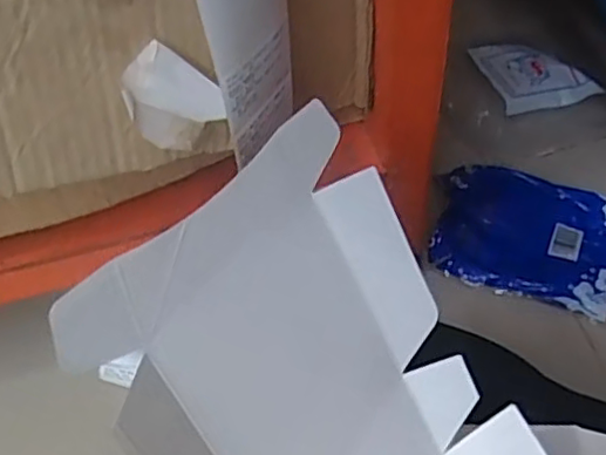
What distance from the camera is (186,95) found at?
37.9 centimetres

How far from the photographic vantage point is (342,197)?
13.10 inches

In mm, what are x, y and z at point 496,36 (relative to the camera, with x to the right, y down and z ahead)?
(235, -231, 855)

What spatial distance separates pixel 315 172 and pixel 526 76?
0.558 meters

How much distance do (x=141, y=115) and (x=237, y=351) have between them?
145 millimetres

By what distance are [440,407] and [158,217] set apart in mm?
254

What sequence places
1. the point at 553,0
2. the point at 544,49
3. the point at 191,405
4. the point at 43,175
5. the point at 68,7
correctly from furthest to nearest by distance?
1. the point at 544,49
2. the point at 553,0
3. the point at 43,175
4. the point at 68,7
5. the point at 191,405

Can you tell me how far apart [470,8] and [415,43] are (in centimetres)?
42.8

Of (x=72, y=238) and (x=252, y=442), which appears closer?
(x=252, y=442)

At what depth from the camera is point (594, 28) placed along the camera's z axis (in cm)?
77.5

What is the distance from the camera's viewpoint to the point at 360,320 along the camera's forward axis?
34.7 cm

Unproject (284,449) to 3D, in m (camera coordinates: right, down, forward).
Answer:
(-0.008, 0.097, 0.312)

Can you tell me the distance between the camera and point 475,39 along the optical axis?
2.868ft

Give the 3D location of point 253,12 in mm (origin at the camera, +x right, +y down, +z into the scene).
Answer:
(-24, -105, 349)

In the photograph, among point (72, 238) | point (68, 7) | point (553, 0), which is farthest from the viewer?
point (553, 0)

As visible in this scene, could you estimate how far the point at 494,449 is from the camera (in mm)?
357

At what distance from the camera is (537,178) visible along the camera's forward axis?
751 mm

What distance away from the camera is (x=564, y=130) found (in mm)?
789

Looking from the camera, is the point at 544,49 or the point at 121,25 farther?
the point at 544,49

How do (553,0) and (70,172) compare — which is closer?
(70,172)

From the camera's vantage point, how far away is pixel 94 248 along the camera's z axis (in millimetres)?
524

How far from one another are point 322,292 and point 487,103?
521 mm

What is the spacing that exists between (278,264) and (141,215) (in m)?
0.227
